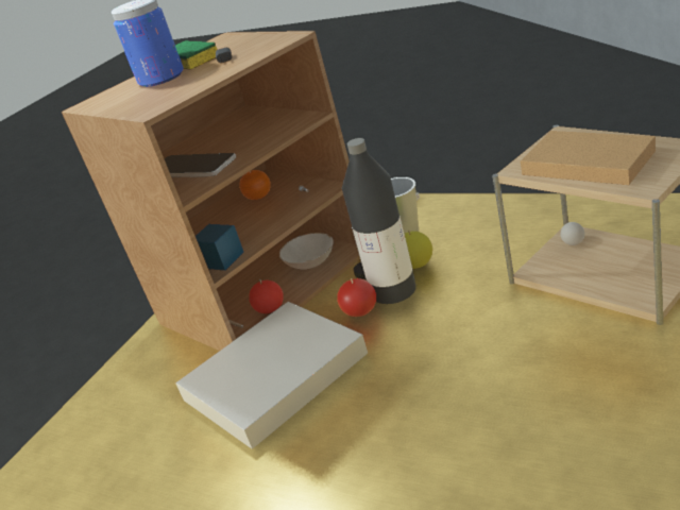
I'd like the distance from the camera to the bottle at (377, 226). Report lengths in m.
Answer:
1.30 m, roughly.
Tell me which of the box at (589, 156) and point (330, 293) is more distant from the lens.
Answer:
Point (330, 293), by depth.
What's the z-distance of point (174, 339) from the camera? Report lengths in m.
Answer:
1.46 m from the camera.
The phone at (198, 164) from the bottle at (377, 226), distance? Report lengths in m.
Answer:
Estimated: 0.34 m.
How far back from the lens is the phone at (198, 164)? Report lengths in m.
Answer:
Around 1.33 m.
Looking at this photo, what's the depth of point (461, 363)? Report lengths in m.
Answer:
1.19 m from the camera.
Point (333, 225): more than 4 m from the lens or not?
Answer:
no
